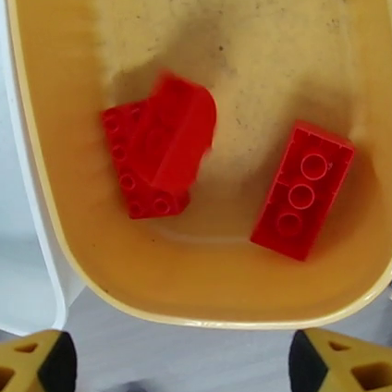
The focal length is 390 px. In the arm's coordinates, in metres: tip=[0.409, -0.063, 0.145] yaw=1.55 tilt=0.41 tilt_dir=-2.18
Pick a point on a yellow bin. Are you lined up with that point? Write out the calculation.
Yellow bin: pixel (385, 59)
Where the gripper would land: (265, 207)
Offset right in the picture ~ 0.049 m
Offset up in the picture ~ 0.073 m
Picture right, in the arm's axes = (cos(yaw), sin(yaw)) = (cos(1.55), sin(1.55)) = (0.021, 1.000)
Picture up, in the arm's axes = (-sin(yaw), cos(yaw)) = (-1.000, 0.021)
Move = offset right * picture right + offset up * picture up = 0.049 * (0.021, 1.000) + 0.073 * (-1.000, 0.021) = (-0.072, 0.051) m
New position = tip + move = (0.409, -0.063) + (-0.072, 0.051) = (0.337, -0.012) m
Length of the move = sqrt((-0.072)**2 + 0.051**2) = 0.088 m
Lined up (within 0.02 m)? 0.088 >= 0.02, so no
